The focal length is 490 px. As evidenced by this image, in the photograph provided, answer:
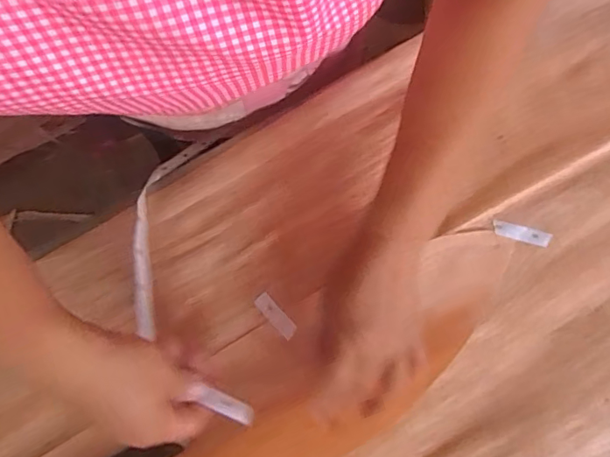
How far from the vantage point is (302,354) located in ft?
1.42

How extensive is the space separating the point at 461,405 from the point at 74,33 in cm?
38.6

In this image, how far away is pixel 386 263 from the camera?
1.176 feet

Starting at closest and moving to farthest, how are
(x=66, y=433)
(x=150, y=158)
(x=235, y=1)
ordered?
1. (x=235, y=1)
2. (x=66, y=433)
3. (x=150, y=158)

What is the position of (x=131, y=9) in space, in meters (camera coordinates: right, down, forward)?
(-0.070, -0.091, 0.200)

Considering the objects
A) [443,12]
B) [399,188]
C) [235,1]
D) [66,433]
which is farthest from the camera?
[66,433]

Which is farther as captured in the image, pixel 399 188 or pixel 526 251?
pixel 526 251

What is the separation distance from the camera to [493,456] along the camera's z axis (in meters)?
0.41

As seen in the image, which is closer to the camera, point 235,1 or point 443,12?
point 235,1

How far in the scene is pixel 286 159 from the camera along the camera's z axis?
474mm

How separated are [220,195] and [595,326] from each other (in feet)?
1.15

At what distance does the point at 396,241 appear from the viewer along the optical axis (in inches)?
14.13

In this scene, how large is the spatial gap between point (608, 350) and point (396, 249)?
21.2 cm

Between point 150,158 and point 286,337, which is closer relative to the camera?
point 286,337

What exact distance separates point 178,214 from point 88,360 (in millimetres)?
180

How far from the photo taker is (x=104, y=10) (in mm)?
198

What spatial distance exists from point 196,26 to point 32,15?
0.210ft

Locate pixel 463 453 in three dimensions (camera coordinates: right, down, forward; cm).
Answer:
(13.0, 17.8, 41.5)

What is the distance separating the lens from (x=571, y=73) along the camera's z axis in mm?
443

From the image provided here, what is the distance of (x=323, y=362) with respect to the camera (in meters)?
0.38

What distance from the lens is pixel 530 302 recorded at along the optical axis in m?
0.42

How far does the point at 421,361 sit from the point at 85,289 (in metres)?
0.29

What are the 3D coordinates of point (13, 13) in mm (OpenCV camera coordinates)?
(-116, -88, 201)
